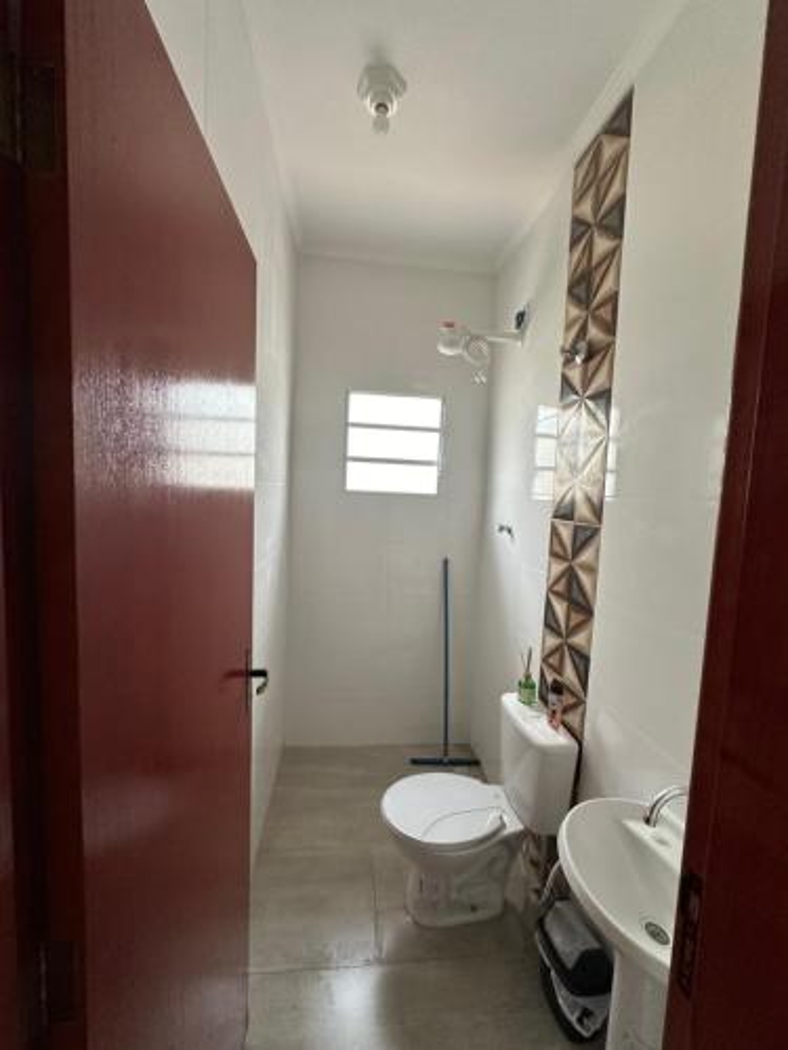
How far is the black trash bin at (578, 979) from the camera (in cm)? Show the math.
Edge pixels: (563, 898), (590, 1042)
Actual span ≈ 38.3 cm
Span in the image = √((590 - 563)² + (1042 - 898)²) = 147 px
Focal length ≈ 490 px
Depth = focal length · actual span / span in the image = 490 · 38.3 / 147 = 127.7 cm
